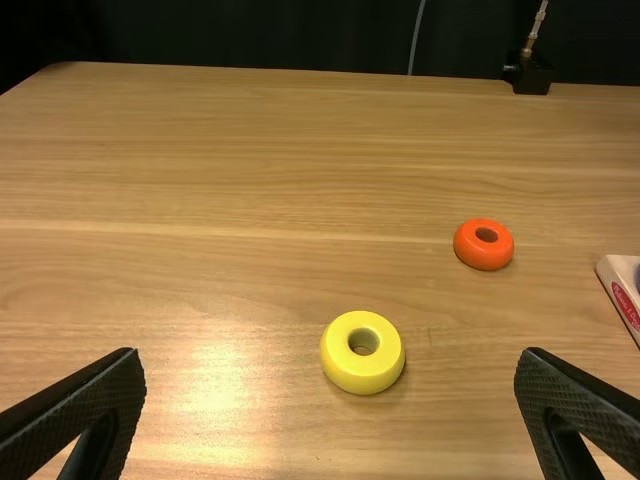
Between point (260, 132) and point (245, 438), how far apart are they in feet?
1.059

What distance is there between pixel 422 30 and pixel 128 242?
47.7 cm

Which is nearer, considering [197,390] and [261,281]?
[197,390]

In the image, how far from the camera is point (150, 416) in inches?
8.09

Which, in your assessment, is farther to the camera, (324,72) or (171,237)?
(324,72)

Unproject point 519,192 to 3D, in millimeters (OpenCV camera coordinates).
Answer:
(184, -43, 365)

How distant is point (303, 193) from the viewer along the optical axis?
0.354 m

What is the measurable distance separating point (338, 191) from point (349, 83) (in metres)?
0.252

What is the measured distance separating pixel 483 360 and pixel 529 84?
44.3cm

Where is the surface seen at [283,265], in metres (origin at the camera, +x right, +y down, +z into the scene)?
(-0.029, 0.020, 0.288)

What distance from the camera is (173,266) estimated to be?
0.933 ft

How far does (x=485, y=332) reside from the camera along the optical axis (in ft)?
0.822

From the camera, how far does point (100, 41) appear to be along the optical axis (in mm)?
569

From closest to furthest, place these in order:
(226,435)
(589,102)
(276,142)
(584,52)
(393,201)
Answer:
(226,435)
(393,201)
(276,142)
(589,102)
(584,52)

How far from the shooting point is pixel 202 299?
0.264 m

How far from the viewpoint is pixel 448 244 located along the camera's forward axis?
1.018ft

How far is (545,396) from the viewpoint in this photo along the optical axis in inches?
2.77

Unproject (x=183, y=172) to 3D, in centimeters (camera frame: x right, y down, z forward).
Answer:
(-13.4, -6.3, 37.3)

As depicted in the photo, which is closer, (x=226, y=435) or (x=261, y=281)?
(x=226, y=435)

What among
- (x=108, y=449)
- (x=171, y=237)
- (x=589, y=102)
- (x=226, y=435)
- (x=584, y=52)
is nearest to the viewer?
(x=108, y=449)

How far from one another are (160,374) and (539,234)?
0.302 m

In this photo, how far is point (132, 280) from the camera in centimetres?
27.4
